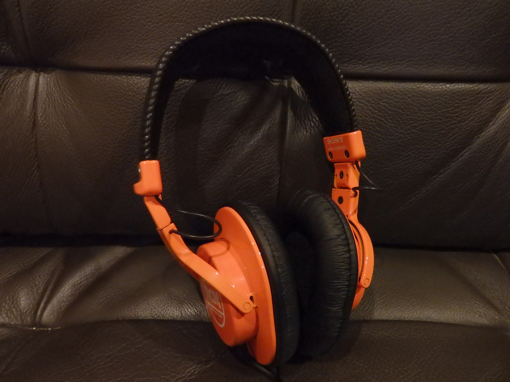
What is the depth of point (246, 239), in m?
0.188
